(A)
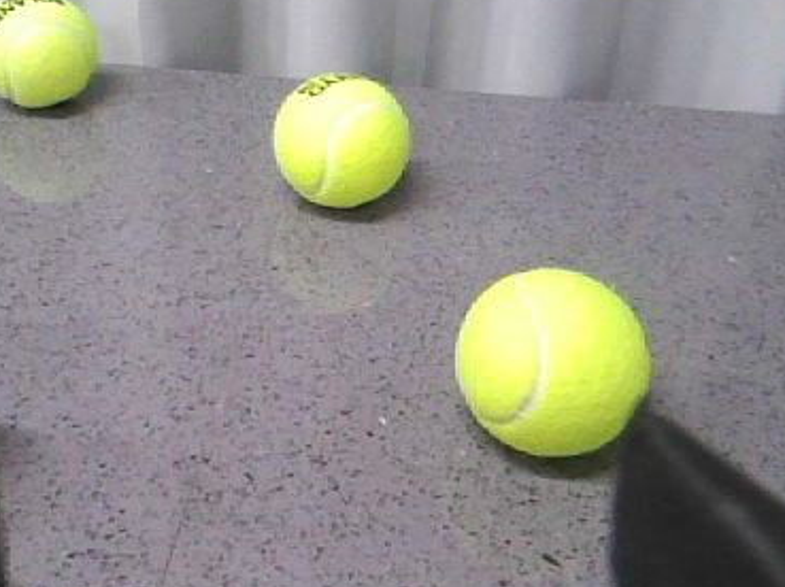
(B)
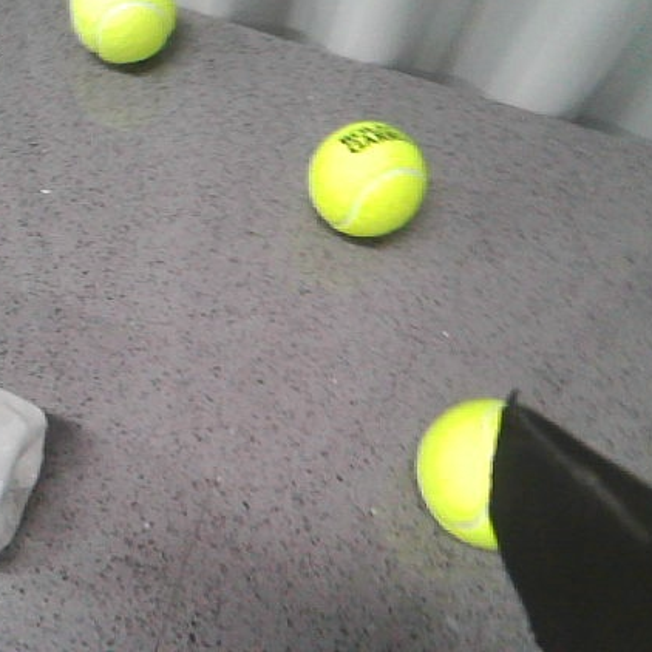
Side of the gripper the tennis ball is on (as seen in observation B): left
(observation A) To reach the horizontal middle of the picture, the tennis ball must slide left.
